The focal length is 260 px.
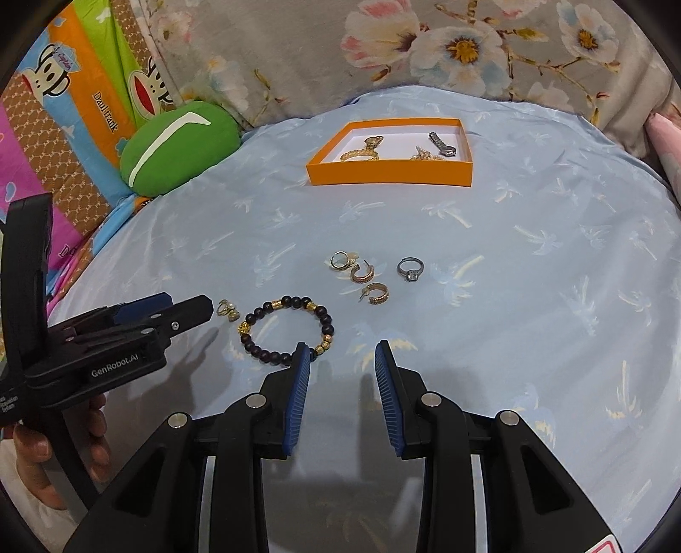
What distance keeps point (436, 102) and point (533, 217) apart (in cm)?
35.8

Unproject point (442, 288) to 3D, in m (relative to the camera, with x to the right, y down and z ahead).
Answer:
(0.071, 0.002, 0.177)

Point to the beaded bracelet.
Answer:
[289,329]

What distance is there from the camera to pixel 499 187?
0.828ft

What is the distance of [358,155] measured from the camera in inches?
14.75

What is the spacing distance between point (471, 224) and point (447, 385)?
0.154 meters

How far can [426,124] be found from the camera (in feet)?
1.269

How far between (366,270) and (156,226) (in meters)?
0.411

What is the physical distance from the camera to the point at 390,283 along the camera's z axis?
19.0 centimetres

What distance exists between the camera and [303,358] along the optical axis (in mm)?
108

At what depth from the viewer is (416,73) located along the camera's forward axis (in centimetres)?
41.8

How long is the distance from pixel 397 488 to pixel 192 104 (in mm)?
918

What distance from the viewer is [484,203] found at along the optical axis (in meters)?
0.237

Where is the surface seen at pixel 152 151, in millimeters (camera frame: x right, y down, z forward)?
(-491, -350, 484)

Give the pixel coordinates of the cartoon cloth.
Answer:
(101,113)

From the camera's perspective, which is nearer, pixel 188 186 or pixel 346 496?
pixel 346 496

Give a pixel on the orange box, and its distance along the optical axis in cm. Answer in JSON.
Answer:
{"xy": [390, 174], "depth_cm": 28.8}

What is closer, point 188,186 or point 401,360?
point 401,360

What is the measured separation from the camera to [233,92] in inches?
20.27
